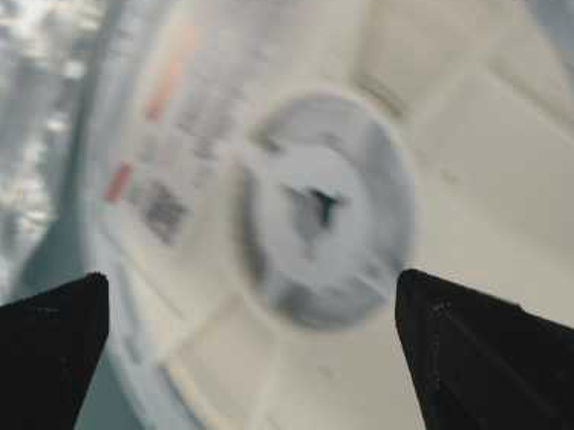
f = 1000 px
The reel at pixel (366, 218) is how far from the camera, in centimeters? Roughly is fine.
I'd say 23 cm.
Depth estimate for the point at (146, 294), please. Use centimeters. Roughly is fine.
27 cm from the camera.
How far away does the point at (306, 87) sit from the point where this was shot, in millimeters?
Roughly 234 mm.
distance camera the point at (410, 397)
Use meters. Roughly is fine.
Depth: 0.22 m.
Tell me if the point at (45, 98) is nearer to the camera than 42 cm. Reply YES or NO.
YES
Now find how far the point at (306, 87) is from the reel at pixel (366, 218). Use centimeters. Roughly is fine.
It's about 3 cm.
